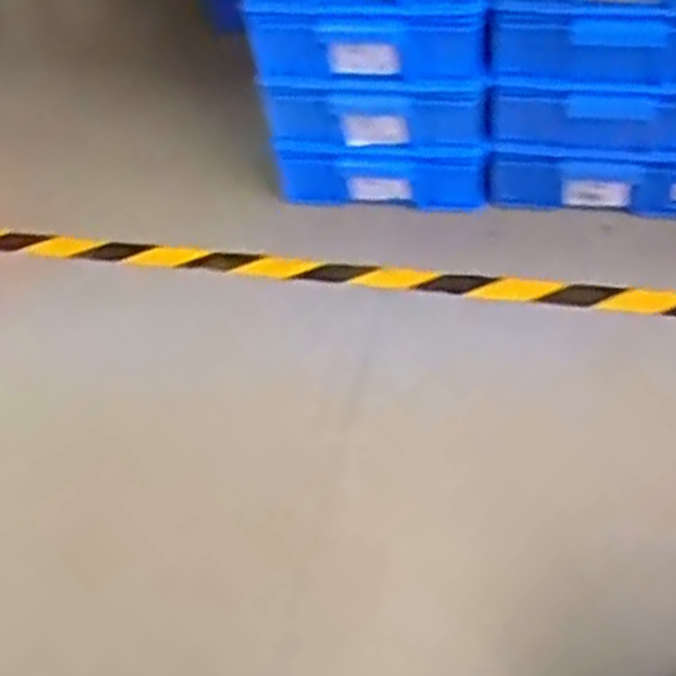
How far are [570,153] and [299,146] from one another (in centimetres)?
36.1

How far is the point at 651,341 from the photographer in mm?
1115

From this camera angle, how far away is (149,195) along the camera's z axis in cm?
193.1

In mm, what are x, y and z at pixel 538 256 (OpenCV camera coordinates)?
(281, -114, 1286)

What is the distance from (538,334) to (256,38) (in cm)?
50.7

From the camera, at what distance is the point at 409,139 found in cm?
121.6

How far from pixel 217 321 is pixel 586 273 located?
19.85 inches

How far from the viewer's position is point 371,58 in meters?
1.139

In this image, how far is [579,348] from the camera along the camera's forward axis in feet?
3.737

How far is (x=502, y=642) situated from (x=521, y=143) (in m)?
0.626

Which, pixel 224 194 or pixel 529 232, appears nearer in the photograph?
pixel 529 232

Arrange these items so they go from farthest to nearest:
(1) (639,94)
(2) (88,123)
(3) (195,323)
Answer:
(2) (88,123)
(3) (195,323)
(1) (639,94)

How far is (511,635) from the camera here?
0.950 meters

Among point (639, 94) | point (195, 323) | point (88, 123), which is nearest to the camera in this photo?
point (639, 94)

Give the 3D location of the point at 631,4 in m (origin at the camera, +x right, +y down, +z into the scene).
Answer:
(0.322, -0.364, 1.004)

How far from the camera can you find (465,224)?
51.92 inches

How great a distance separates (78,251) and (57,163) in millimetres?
673

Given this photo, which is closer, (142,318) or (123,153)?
(142,318)

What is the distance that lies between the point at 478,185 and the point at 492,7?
0.267m

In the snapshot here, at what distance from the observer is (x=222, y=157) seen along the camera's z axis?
188.4 centimetres

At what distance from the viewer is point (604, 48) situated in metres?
1.061

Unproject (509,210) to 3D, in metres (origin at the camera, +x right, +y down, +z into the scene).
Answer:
(0.238, -0.176, 1.269)

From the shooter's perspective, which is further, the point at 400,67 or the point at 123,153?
the point at 123,153
